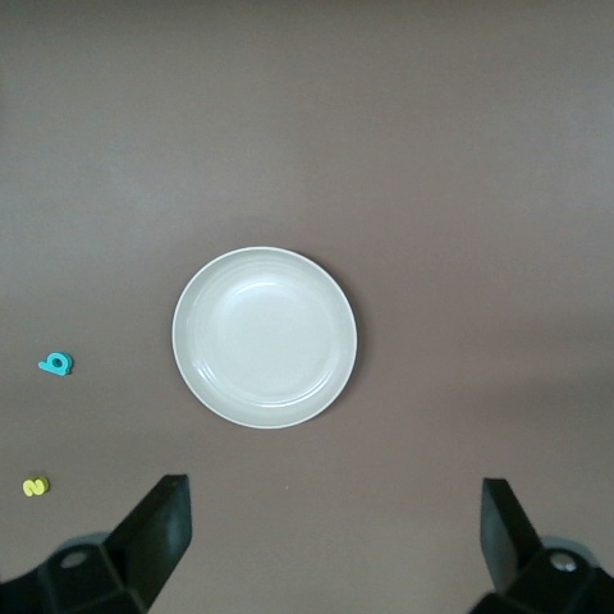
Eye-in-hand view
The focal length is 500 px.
Would moving the gripper 76 centimetres in its pointing direction leave it still before the empty beige plate located at <266, 337>? (yes/no)
Answer: No
Sideways, where's the empty beige plate located at <266, 337> compared to the fingertips? Answer in a sentence.
Answer: Measured sideways from the fingers, the position of the empty beige plate located at <266, 337> is 10.3 centimetres left.
